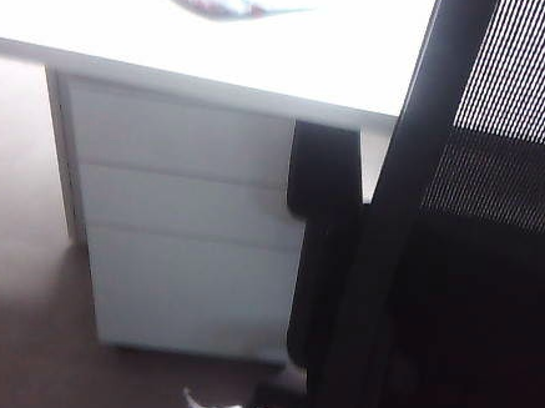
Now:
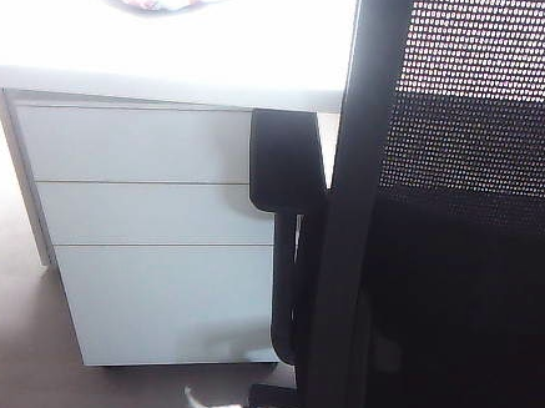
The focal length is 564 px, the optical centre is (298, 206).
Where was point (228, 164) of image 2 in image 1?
[265, 167]
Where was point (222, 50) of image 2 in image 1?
[280, 59]
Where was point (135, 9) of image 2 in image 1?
[196, 9]
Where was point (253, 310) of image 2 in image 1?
[270, 310]
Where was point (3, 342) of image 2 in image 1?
[23, 309]
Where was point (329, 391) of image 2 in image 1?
[342, 400]
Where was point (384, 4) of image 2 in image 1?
[451, 42]
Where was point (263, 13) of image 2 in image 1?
[321, 26]
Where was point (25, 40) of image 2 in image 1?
[94, 28]
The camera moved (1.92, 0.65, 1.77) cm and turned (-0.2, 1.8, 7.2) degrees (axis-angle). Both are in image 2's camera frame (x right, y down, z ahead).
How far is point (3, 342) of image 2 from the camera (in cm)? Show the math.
Match in image 1: (23, 309)
Lens distortion: small
Corrected for the turn = (23, 309) rotated by (0.2, -1.8, -7.2) degrees = (16, 344)
Shift in x = 16 - 3 = 13 px
Pixels from centre = 16 - 298 = -282 px
Depth = (focal length × move right - pixels from centre × move ahead) / shift = (564 × 1.92 - (-282) × 1.77) / 13 = (1082.88 - (-499.14)) / 13 = 1582.02 / 13 = 121.7 cm
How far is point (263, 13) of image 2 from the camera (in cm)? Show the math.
Match in image 1: (321, 26)
Lens distortion: small
Corrected for the turn = (321, 26) rotated by (0.2, -1.8, -7.2) degrees = (280, 24)
Shift in x = 280 - 263 = 17 px
Pixels from centre = 280 - 298 = -18 px
Depth = (focal length × move right - pixels from centre × move ahead) / shift = (564 × 1.92 - (-18) × 1.77) / 17 = (1082.88 - (-31.86)) / 17 = 1114.74 / 17 = 65.6 cm
